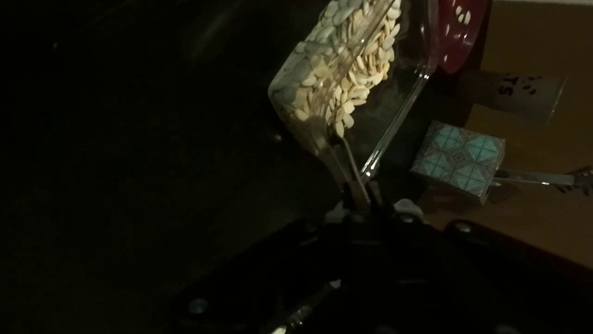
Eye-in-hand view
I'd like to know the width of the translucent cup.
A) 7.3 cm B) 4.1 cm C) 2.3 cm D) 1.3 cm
A
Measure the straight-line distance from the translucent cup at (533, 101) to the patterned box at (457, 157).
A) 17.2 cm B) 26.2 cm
A
